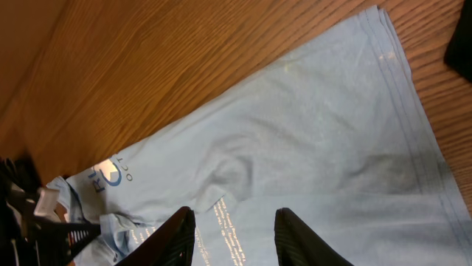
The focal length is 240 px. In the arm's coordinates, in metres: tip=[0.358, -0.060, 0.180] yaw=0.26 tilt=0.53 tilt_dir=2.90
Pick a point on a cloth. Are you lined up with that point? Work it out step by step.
Cloth: pixel (310, 142)
Spot straight below the gripper: (314, 136)
Error right in the picture ≈ -0.004 m
Error up in the picture ≈ -0.007 m
Picture right, in the arm's axes = (cos(yaw), sin(yaw)) = (cos(0.26), sin(0.26)) = (0.966, 0.257)
Picture up, in the arm's axes = (-sin(yaw), cos(yaw)) = (-0.257, 0.966)
Move = error right × picture right + error up × picture up = -0.004 × (0.966, 0.257) + (-0.007) × (-0.257, 0.966) = (-0.002, -0.008) m
Goal = tip + move = (0.358, -0.060) + (-0.002, -0.008) = (0.356, -0.068) m
Length of the move = √((-0.002)² + (-0.008)²) = 0.008 m
Lined up (within 0.02 m)? 0.008 < 0.02, so yes
